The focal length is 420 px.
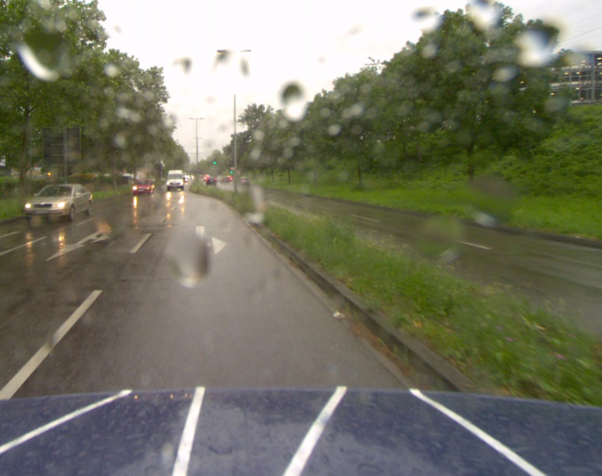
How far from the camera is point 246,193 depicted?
19783 mm

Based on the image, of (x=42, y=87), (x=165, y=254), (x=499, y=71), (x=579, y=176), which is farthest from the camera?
(x=579, y=176)

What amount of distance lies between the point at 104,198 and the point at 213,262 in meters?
25.3

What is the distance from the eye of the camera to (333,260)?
21.5 ft

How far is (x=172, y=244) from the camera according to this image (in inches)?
401

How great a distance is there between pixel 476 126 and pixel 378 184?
1872 cm

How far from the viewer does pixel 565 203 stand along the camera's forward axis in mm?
19652

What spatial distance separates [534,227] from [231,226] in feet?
29.7

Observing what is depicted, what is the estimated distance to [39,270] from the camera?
7.13 m

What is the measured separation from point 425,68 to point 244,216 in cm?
1343

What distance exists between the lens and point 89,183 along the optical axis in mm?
57160

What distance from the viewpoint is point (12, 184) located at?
31590 mm

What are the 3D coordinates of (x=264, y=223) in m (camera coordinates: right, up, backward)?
(-1.09, 0.37, -11.43)

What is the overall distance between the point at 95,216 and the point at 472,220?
14950 mm

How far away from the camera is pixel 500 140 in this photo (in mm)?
21347

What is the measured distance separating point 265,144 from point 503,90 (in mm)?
47301

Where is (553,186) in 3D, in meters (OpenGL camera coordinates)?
(11.95, 2.76, -24.23)

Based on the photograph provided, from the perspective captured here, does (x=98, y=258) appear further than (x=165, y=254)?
No

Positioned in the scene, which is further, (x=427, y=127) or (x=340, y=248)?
(x=427, y=127)

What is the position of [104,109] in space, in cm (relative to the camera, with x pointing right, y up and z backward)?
(-1121, 716, -2126)

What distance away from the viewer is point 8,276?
21.8 ft

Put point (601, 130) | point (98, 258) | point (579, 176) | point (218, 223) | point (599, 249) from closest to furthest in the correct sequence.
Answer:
point (98, 258), point (599, 249), point (218, 223), point (579, 176), point (601, 130)
